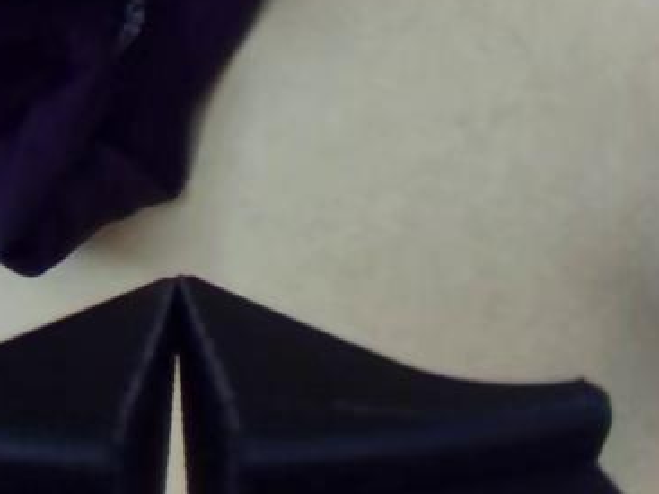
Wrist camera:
Query: Find the distance between the point at <311, 130> and the camera. (in mm) Leave out the unit.
Result: 222
Query: Give the 3D distance separating the point at <311, 130> and the point at <645, 146>. (in mm) Leave out the unit.
Result: 129
Query: Depth of the point at <417, 336> from the viewer, in mm? Leave out the unit.
Result: 219
